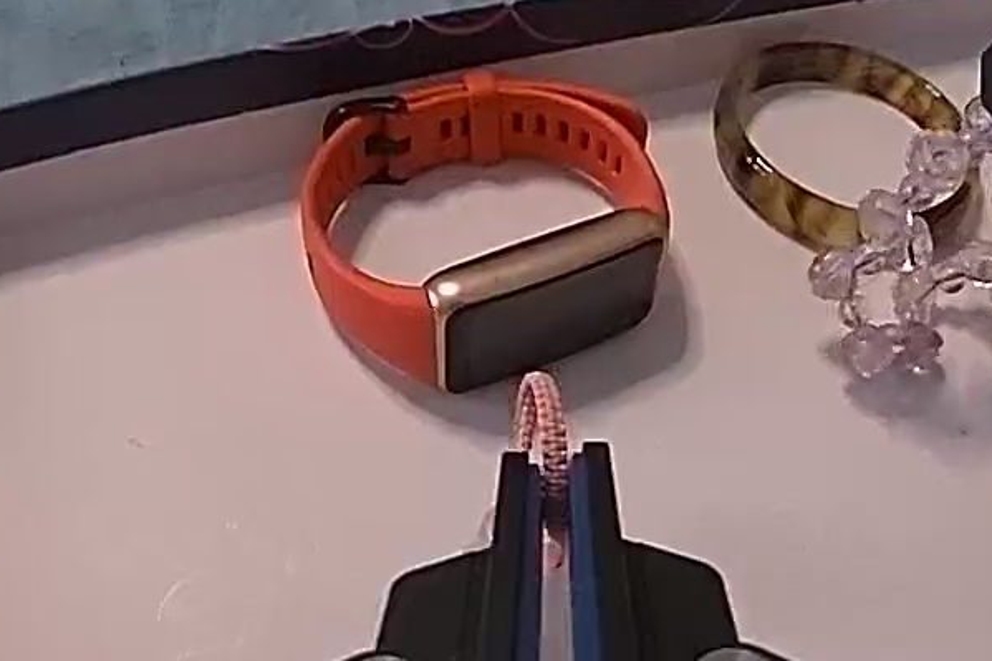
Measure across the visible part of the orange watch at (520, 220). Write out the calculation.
Real span ≈ 6.4 cm
Edges: (311, 268), (662, 188)
Span in the image = sqrt((662 - 311)^2 + (268 - 188)^2) = 360 px
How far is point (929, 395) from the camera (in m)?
0.181
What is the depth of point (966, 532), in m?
0.162
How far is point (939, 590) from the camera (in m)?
0.154
